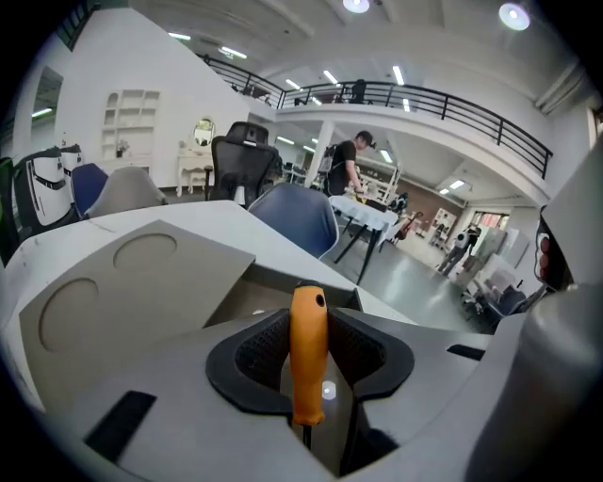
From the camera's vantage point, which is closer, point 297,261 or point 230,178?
point 297,261

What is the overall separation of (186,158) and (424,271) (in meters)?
5.088

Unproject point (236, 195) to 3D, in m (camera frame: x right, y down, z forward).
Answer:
(-0.564, -0.380, 1.097)

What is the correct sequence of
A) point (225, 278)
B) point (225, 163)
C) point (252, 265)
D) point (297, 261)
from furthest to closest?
point (225, 163) → point (297, 261) → point (252, 265) → point (225, 278)

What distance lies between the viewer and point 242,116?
2.378 m

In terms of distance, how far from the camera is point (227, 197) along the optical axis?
3.653 feet

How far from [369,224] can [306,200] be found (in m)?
0.725

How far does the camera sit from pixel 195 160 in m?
2.061

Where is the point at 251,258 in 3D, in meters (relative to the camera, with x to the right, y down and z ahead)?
(-0.064, 0.021, 0.165)

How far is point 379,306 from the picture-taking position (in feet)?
0.692

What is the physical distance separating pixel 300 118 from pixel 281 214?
4376 mm

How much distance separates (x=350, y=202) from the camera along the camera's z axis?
1308 mm

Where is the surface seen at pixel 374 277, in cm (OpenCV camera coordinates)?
(85.7, 45.0, 161.9)

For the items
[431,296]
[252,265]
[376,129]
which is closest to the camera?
[252,265]

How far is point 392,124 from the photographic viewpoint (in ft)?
7.125

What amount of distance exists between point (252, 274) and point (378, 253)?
8.344 feet

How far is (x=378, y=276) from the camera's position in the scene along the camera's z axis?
1.673m

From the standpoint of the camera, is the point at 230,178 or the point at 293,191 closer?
the point at 293,191

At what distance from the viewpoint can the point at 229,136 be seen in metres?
0.824

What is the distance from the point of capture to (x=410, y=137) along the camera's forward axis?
88.71 inches

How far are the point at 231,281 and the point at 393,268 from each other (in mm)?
2425

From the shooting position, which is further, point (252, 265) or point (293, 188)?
point (293, 188)

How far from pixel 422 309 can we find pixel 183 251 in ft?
7.099
